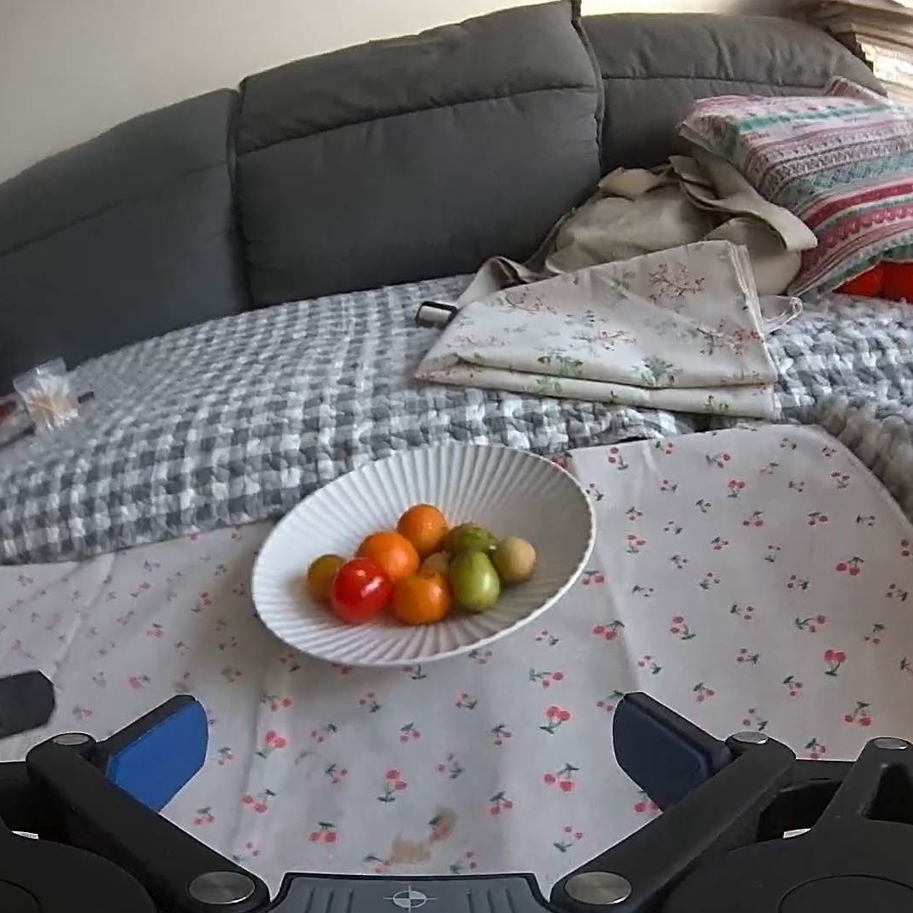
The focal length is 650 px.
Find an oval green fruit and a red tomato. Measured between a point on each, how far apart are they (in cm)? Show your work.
Oval green fruit: at (475, 582), depth: about 35.5 cm
Red tomato: at (360, 589), depth: about 36.4 cm
Difference in the image plane: about 6.5 cm
Depth difference = 36.4 - 35.5 = 0.9 cm
Straight-line distance = sqrt(difference in the image plane^2 + depth difference^2) = sqrt(6.5^2 + 0.9^2) = 6.6 cm
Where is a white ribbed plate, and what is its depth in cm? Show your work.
Location: (527, 496)
Edge pixels: (261, 617), (584, 494)
Apparent size = sqrt((584 - 261)^2 + (617 - 494)^2) = 346 px
True size: about 21.3 cm
Depth = focal length * true size / apparent size = 650 * 21.3 / 346 = 40.0 cm
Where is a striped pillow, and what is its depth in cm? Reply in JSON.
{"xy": [876, 174], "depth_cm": 44.5}
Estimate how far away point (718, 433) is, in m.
0.440
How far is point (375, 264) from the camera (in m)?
0.886
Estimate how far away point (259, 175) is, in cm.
89.2
